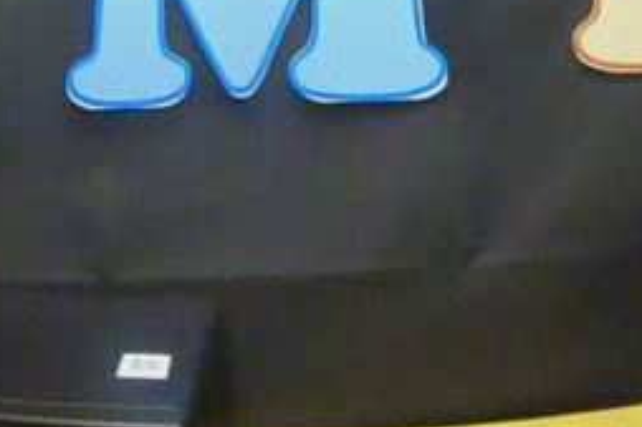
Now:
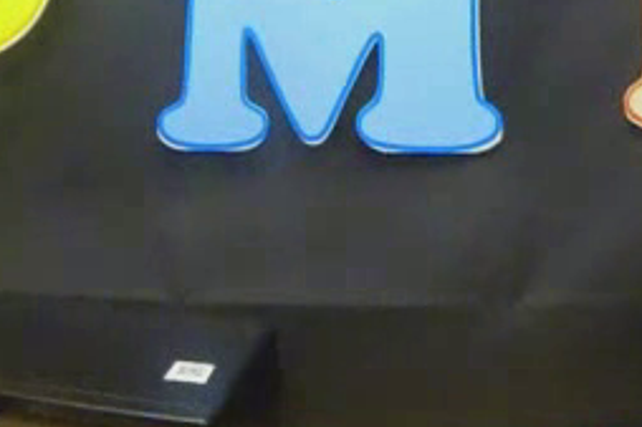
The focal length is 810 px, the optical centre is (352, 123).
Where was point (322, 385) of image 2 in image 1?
[268, 364]
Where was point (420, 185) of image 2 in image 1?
[360, 138]
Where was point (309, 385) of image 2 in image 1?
[256, 365]
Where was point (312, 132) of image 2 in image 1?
[240, 83]
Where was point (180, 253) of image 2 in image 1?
[99, 226]
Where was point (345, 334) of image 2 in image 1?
[289, 307]
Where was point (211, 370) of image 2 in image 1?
[168, 363]
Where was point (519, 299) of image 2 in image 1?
[476, 258]
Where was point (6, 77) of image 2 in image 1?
out of view
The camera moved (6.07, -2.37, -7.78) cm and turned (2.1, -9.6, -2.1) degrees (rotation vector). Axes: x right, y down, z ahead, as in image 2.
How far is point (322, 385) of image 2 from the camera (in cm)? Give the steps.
Same point in image 1: (268, 364)
Lens distortion: too large to triangulate
Depth by eye ≈ 76.4 cm
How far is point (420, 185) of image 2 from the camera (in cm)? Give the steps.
Same point in image 1: (360, 138)
Lens distortion: too large to triangulate
Depth by eye ≈ 76.8 cm
